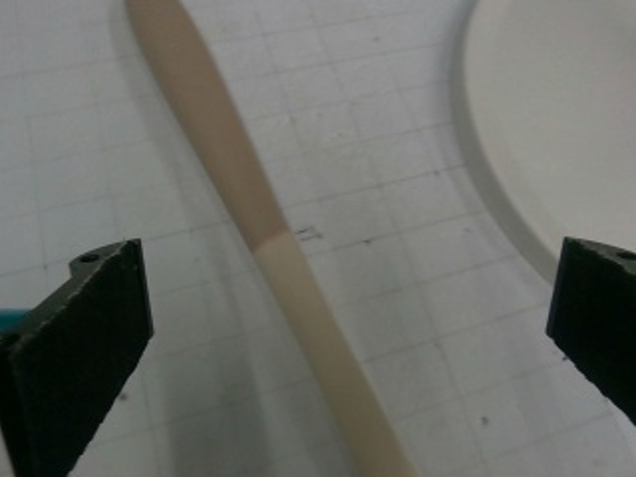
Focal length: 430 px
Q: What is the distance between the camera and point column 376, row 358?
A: It's 14.2 cm away.
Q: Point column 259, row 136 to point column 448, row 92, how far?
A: Around 8.2 cm.
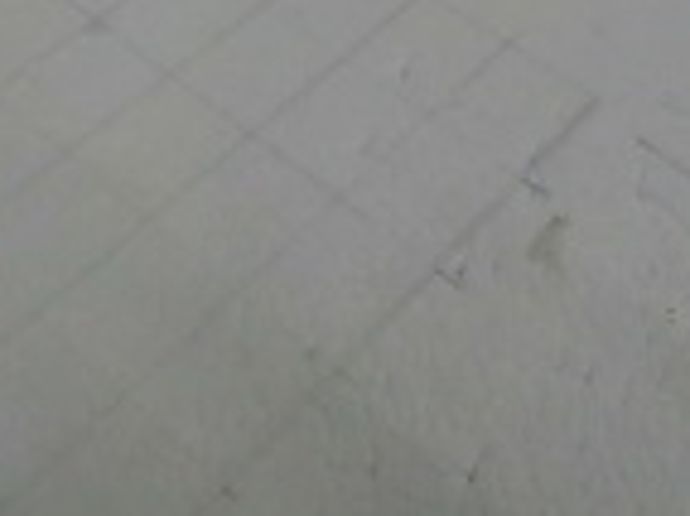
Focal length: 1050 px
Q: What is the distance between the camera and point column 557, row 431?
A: It's 14.9 cm away.
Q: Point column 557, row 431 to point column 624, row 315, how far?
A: Around 2.3 cm.
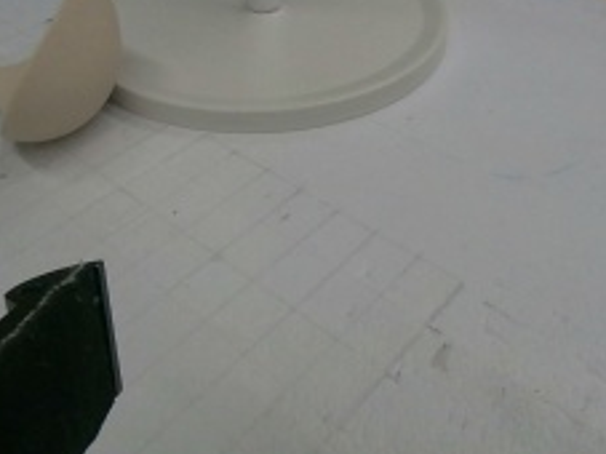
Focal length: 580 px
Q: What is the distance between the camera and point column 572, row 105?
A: It's 28.2 cm away.
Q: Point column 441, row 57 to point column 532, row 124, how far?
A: Around 6.9 cm.
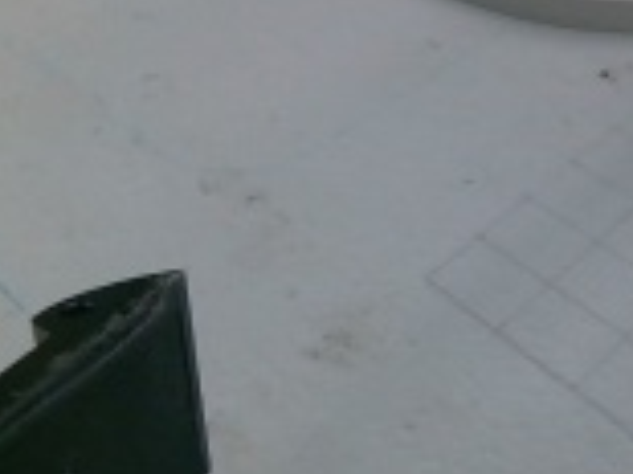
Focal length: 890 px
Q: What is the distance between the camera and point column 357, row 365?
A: It's 20.6 cm away.
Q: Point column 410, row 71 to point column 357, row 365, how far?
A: Around 11.2 cm.
